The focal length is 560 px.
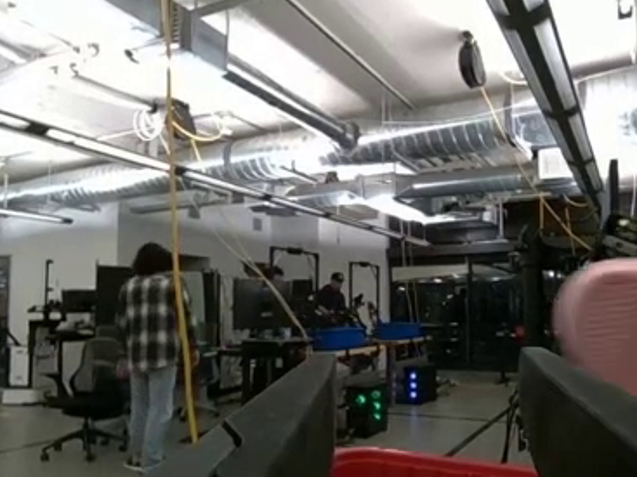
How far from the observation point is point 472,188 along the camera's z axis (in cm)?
575.1

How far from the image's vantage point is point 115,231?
634.1 centimetres

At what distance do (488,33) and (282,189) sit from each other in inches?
116.12

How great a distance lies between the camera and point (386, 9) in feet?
11.62

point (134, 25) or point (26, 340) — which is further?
point (26, 340)

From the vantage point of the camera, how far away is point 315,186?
238.74 inches

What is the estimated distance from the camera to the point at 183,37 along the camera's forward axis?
3.40m

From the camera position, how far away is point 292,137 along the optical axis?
5.13 m

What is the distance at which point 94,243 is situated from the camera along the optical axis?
6331mm

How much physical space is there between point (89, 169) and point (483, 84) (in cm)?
396.0

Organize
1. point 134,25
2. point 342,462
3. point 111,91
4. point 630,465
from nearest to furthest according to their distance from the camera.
point 630,465, point 342,462, point 134,25, point 111,91

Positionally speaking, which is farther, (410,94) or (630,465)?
(410,94)

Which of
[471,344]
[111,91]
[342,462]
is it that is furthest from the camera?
[471,344]

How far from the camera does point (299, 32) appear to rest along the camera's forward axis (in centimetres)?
379.7

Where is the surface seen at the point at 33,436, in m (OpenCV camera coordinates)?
(-2.498, 1.754, 5.089)

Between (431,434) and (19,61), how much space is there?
14.032ft

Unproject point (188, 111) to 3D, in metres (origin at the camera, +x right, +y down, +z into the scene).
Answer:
(-1.080, -1.062, 4.921)

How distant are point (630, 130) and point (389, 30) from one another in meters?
1.94

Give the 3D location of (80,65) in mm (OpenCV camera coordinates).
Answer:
(-1507, -1105, 3798)

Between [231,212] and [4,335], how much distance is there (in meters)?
2.73

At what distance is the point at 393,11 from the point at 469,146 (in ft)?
5.03

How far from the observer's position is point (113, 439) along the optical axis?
4834 mm

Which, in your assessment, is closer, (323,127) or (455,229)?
(323,127)
